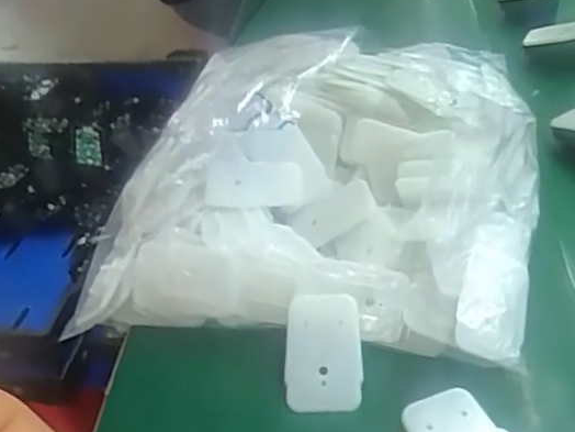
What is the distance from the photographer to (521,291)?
0.401 meters

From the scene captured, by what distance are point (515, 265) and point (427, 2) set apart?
0.539 m

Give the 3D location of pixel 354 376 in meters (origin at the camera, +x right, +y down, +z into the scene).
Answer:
(0.039, 0.093, 0.389)

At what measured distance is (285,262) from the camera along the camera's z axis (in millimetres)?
416

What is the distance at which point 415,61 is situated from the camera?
546 millimetres

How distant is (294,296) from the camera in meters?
0.411

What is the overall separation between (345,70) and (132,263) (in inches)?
8.60

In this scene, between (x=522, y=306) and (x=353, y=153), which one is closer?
(x=522, y=306)

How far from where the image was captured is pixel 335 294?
408 mm

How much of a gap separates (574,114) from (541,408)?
0.281m

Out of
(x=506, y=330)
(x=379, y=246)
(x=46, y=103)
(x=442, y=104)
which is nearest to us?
(x=506, y=330)

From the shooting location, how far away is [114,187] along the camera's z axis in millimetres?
797

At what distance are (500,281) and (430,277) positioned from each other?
4.2cm

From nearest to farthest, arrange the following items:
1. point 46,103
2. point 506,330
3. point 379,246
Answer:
point 506,330, point 379,246, point 46,103

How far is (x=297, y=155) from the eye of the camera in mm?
494

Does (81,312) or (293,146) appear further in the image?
(293,146)

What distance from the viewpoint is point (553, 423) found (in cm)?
36.8

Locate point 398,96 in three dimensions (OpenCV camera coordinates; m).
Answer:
(0.085, -0.091, 0.507)

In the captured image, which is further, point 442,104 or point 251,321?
point 442,104

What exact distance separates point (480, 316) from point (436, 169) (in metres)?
0.106

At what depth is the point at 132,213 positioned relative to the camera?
470mm

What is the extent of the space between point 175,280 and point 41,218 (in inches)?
16.64

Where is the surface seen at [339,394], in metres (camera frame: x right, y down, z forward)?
(0.030, 0.102, 0.388)
